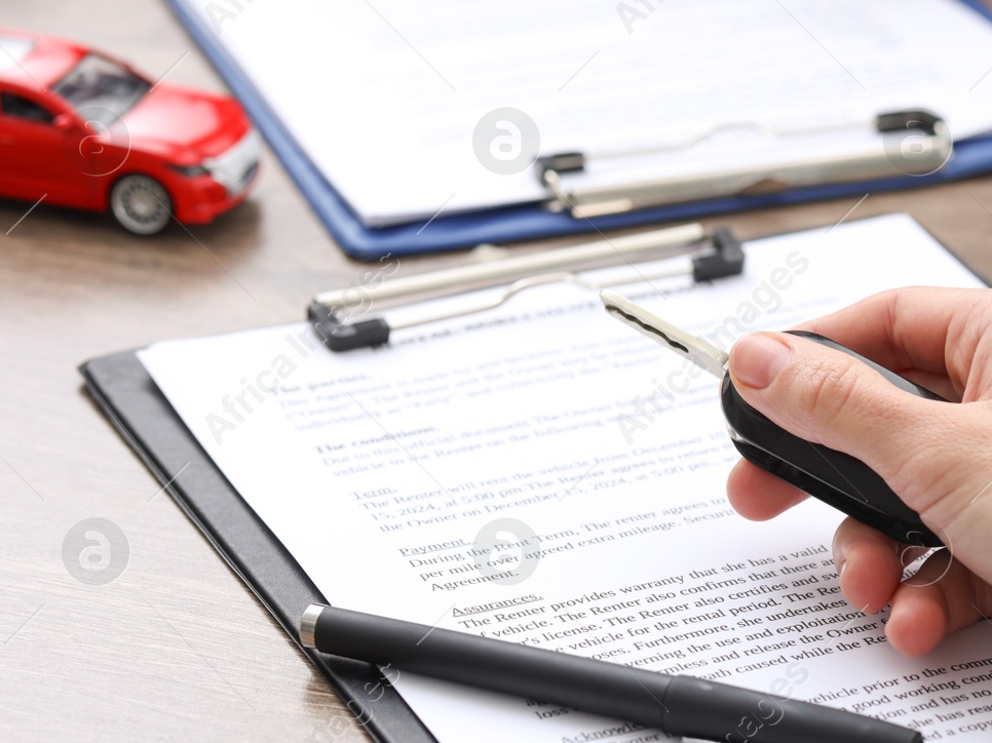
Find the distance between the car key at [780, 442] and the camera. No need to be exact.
Around 47 centimetres.

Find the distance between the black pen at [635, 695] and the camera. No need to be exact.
Around 44 centimetres.

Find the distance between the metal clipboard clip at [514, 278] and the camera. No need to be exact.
Around 57 centimetres.

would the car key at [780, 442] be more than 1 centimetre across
yes

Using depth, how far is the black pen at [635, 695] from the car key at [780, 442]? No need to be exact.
Roughly 7 centimetres.

